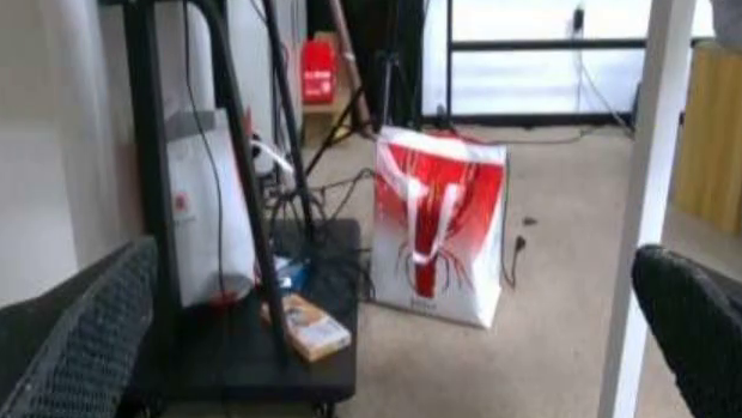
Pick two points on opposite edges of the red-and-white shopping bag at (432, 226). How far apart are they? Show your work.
Real size ≈ 28.1 cm
Opposite edges: (374, 224), (502, 230)
Size in pixels = √((502 − 374)² + (230 − 224)²) = 128 px
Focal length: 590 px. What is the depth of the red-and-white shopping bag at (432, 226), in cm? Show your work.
Distance from the camera = focal length × real size ÷ size in pixels = 590 × 28.1 ÷ 128 = 129.5 cm
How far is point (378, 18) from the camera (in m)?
2.64
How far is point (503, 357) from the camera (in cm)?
119.3
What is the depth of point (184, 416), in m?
1.05
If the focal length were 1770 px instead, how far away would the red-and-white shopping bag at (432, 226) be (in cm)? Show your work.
Distance from the camera = focal length × real size ÷ size in pixels = 1770 × 28.1 ÷ 128 = 388.6 cm
